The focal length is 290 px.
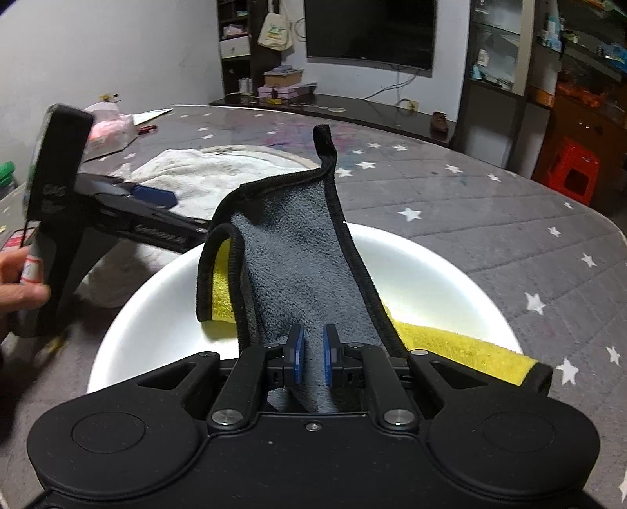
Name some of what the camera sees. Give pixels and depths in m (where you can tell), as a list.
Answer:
- white bowl [439, 282]: 0.177 m
- grey-and-yellow cloth [294, 266]
- white towel [203, 173]: 0.372 m
- star-patterned table [490, 219]: 0.292 m

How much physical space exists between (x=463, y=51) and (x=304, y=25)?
1.315 meters

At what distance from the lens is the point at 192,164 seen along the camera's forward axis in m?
0.384

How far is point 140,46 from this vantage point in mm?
1434

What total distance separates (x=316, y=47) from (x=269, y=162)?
7.610ft

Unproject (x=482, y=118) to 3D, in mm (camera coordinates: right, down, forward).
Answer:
(1164, -981, 1615)

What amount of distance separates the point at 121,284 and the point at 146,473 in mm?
235

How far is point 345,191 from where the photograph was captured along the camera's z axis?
0.326 m

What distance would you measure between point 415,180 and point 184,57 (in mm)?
2451

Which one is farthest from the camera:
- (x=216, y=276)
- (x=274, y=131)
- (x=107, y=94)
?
(x=107, y=94)

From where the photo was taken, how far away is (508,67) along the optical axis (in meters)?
1.162

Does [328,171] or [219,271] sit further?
[219,271]

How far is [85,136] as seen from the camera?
13.0 cm

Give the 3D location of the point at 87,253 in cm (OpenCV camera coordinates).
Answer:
(-18.4, -0.5, 18.5)

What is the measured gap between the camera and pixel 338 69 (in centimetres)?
210.0

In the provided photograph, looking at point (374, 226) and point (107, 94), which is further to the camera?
point (107, 94)

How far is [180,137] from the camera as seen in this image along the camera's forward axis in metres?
0.504

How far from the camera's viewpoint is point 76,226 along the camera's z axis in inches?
6.17
